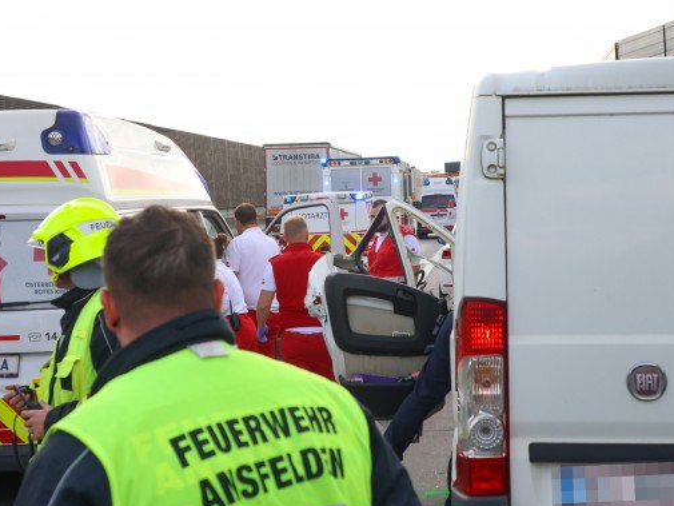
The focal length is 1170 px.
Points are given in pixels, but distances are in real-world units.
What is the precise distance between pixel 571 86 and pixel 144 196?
15.7 feet

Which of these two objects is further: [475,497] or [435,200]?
[435,200]

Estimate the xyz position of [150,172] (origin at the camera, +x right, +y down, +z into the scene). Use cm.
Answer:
(-135, -58, 849)

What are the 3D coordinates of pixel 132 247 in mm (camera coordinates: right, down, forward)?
(-373, -10, 2137)

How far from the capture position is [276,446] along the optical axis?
2.02 meters

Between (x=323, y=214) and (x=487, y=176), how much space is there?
17702mm

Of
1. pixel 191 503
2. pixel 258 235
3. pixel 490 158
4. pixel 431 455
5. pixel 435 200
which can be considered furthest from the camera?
pixel 435 200

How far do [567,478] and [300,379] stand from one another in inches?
81.2

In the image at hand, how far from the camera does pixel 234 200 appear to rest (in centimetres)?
4485

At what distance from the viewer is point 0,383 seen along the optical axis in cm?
700

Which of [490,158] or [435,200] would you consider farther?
[435,200]

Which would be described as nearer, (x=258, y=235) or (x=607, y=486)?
(x=607, y=486)

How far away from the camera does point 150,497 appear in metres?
1.87

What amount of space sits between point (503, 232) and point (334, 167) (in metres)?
28.2

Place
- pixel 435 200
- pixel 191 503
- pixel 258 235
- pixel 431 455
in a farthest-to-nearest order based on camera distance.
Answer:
pixel 435 200 > pixel 258 235 > pixel 431 455 > pixel 191 503

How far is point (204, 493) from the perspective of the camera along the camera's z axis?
6.28 feet

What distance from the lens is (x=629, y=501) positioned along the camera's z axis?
392 centimetres

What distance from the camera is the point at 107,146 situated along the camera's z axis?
768 centimetres

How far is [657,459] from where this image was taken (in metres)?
3.90

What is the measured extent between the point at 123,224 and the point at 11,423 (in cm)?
507

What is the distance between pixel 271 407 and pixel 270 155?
33023 millimetres

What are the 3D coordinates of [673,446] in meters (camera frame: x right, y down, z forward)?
(1.12, 0.64, 3.89)

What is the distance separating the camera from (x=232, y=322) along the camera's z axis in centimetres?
842
